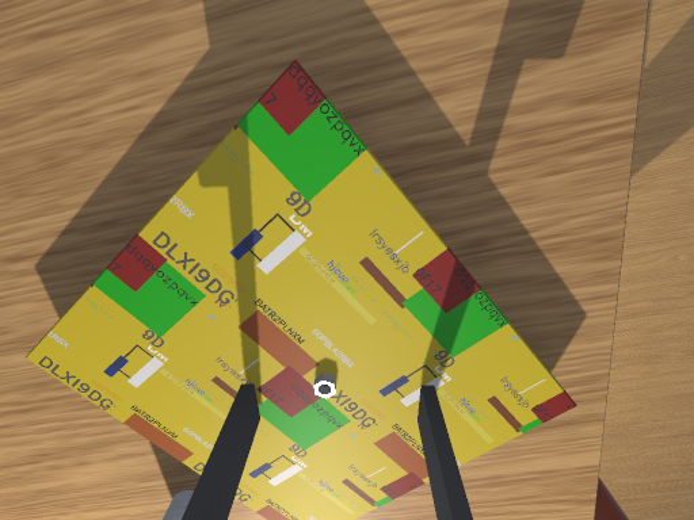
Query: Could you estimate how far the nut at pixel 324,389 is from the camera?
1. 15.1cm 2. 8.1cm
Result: 1
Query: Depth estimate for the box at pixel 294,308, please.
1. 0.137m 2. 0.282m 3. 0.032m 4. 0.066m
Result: 1
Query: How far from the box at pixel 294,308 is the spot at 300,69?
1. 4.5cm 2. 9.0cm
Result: 2
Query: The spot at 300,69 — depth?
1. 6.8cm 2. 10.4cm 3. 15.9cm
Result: 2
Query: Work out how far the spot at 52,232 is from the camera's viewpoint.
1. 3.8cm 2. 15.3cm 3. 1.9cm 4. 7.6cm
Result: 2
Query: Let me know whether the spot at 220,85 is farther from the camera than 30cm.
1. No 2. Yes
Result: 1
